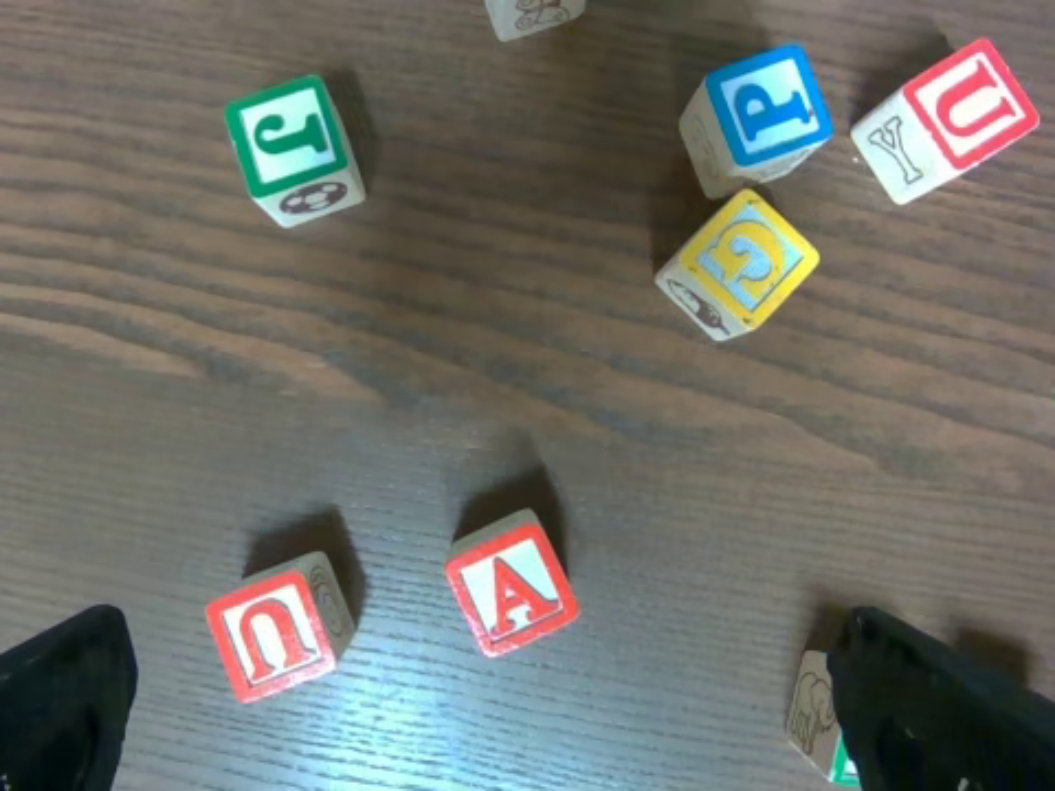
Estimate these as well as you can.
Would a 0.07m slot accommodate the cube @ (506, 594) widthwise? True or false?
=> true
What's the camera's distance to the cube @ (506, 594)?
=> It's 198mm away.
